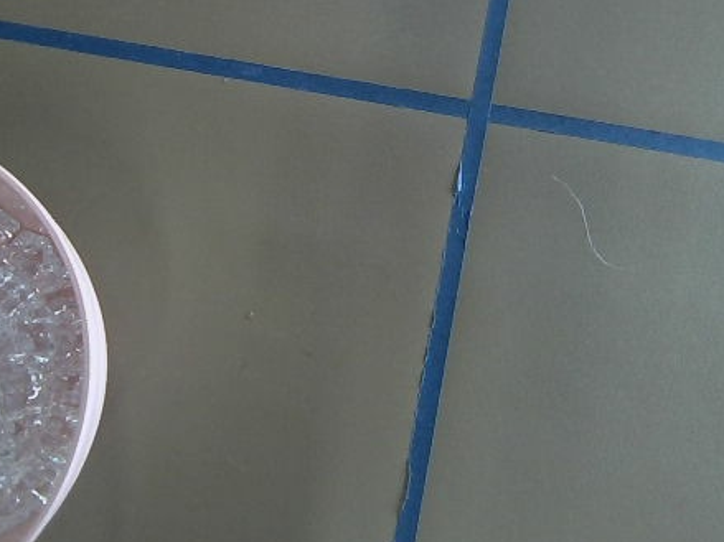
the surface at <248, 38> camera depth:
15.8 in
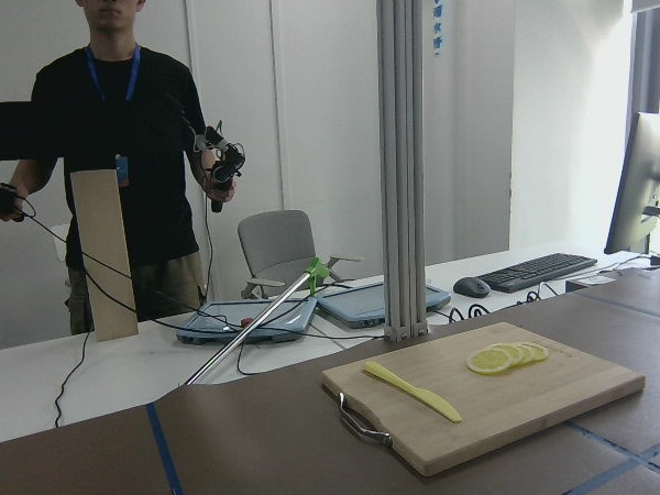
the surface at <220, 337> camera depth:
43.7 in
